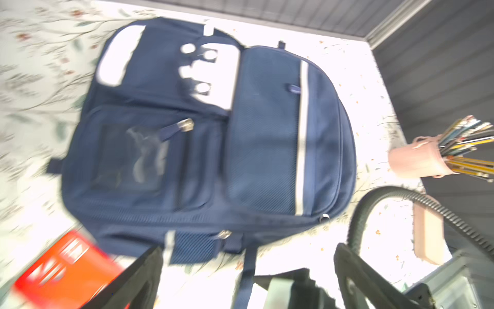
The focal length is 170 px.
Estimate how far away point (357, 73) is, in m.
0.573
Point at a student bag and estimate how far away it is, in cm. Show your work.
Pixel: (213, 147)
Edge pixels: (175, 263), (242, 45)
Size in the image = √((242 - 175)² + (263 - 45)²) = 228 px
True size ≈ 32.9 cm
Depth = focal length × true size / size in the image = 170 × 32.9 / 228 = 24.5 cm
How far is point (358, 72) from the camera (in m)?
0.578
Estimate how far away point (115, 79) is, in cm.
23.1
